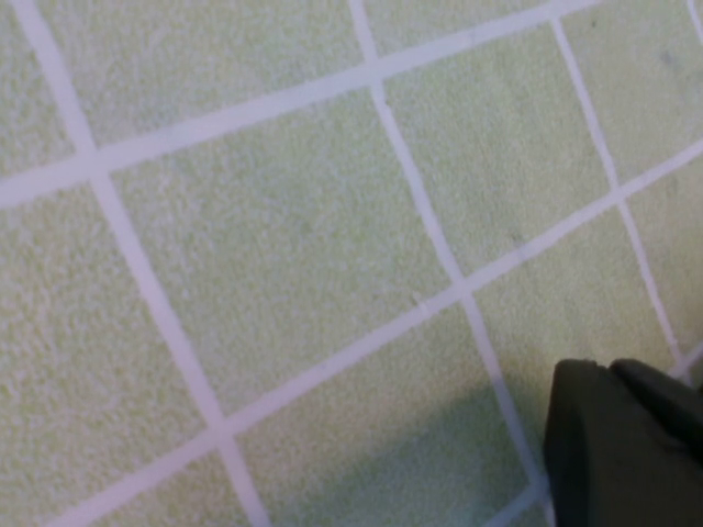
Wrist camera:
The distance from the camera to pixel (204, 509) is 9.3 centimeters.
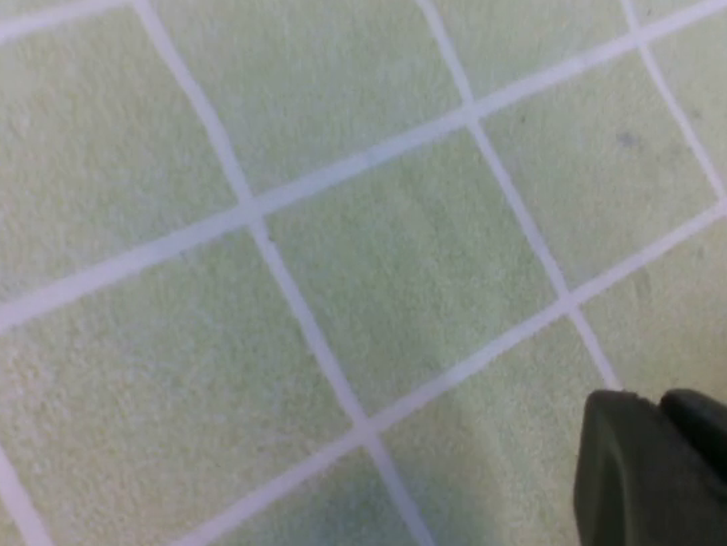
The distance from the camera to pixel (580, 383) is 14.6 centimeters.
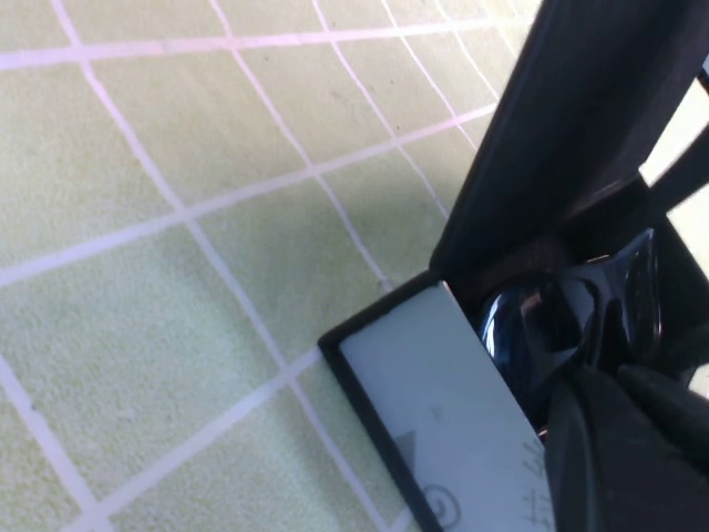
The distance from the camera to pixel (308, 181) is 17.4 centimeters.
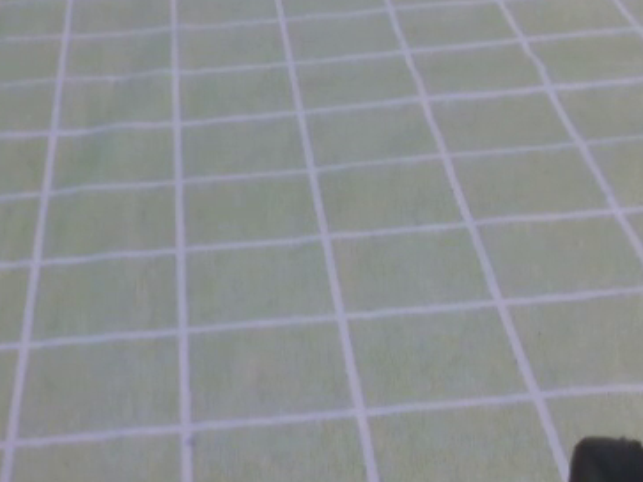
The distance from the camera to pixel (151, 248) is 36.9 centimeters.
